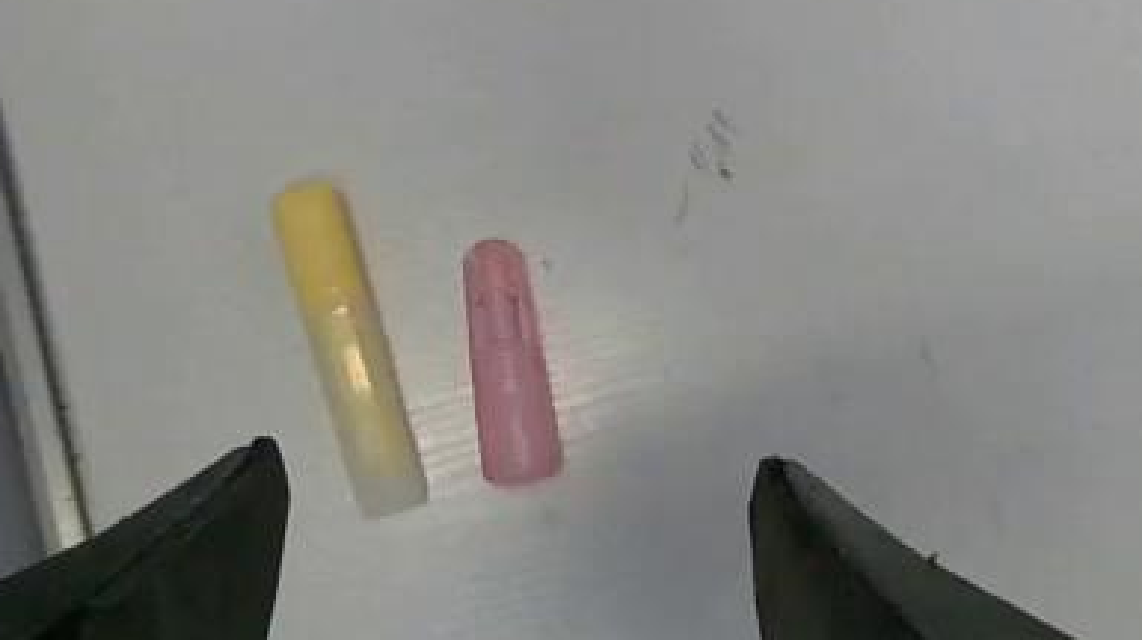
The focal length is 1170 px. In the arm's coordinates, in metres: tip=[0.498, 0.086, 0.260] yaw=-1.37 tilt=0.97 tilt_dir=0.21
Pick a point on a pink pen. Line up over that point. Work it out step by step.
Pink pen: pixel (520, 451)
Where the gripper would land: (560, 461)
Error right in the picture ≈ -0.015 m
Error up in the picture ≈ 0.003 m
Picture right, in the arm's axes = (cos(yaw), sin(yaw)) = (cos(-1.37), sin(-1.37)) = (0.199, -0.980)
Picture up, in the arm's axes = (-sin(yaw), cos(yaw)) = (0.980, 0.199)
Move = error right × picture right + error up × picture up = -0.015 × (0.199, -0.980) + 0.003 × (0.980, 0.199) = (0.000, 0.015) m
New position = tip + move = (0.498, 0.086) + (0.000, 0.015) = (0.498, 0.101) m
Distance to move = √(0.000² + 0.015²) = 0.015 m
Lined up already (within 0.02 m)? 0.015 < 0.02, so yes
